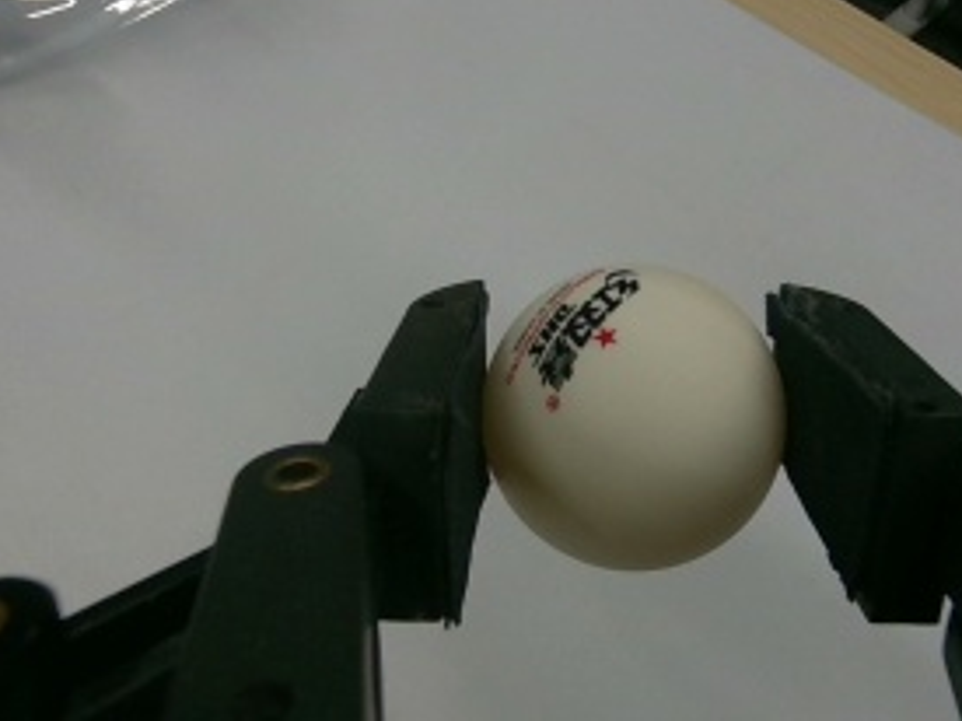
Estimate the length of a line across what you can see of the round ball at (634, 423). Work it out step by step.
Actual span ≈ 3.6 cm
Endpoints: (634, 271), (634, 568)
Span in pixels = 568 − 271 = 297 px
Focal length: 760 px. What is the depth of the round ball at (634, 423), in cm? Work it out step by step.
Depth = focal length × actual span / span in pixels = 760 × 3.6 / 297 = 9.2 cm
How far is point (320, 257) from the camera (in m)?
0.265
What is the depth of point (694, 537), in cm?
8.8
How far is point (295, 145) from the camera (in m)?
0.292
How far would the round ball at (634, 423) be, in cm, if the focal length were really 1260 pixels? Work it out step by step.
Depth = focal length × actual span / span in pixels = 1260 × 3.6 / 297 = 15.3 cm
